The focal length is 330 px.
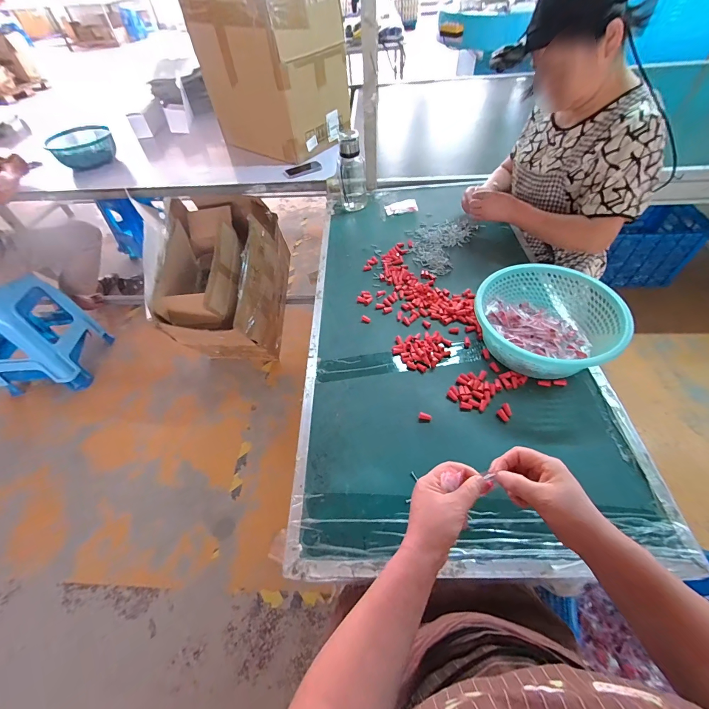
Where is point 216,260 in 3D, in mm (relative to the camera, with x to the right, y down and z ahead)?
(-545, -371, 1289)

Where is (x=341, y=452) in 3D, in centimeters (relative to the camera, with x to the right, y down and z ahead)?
(-2.3, 18.0, 59.9)

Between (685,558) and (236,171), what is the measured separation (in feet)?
6.684

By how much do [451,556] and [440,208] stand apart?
1036 millimetres

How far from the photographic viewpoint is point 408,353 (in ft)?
2.367

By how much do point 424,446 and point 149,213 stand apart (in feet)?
4.656

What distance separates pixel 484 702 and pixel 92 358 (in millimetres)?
2231

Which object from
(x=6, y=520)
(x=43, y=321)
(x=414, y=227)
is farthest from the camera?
(x=43, y=321)

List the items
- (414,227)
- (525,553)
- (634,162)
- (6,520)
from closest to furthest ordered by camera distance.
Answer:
(525,553) < (634,162) < (414,227) < (6,520)

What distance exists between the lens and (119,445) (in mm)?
1466

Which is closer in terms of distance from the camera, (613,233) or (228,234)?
(613,233)

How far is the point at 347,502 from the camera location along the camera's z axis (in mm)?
546

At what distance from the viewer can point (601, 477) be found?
54.8 centimetres

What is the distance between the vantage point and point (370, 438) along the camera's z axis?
0.610m

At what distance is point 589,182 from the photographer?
80.9 cm

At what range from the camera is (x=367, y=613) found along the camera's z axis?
0.331m

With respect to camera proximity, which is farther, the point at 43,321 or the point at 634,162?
the point at 43,321

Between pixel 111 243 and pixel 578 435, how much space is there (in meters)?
2.813

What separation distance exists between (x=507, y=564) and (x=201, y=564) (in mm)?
1105

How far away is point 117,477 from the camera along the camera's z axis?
137.7 cm

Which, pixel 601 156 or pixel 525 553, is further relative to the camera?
pixel 601 156

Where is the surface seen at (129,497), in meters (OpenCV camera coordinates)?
(-0.914, 0.584, 1.331)

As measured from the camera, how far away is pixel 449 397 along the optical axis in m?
0.653
